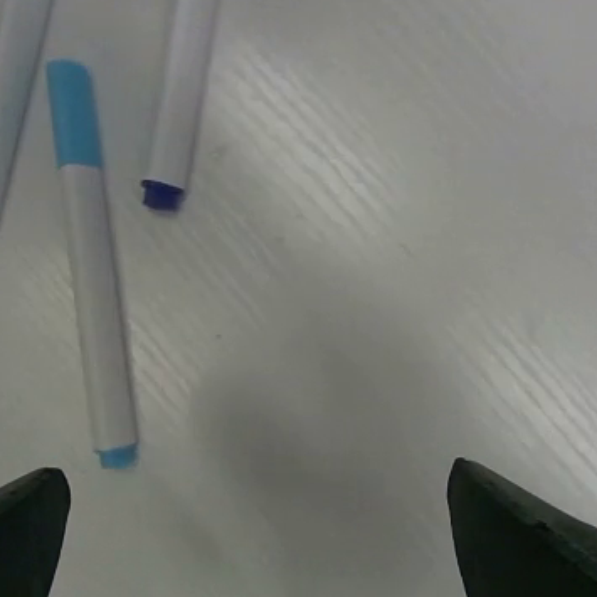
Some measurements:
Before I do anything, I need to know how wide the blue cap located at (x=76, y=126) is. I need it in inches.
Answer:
0.5
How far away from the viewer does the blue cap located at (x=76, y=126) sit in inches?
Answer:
7.7
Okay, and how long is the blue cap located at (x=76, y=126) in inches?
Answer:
1.2
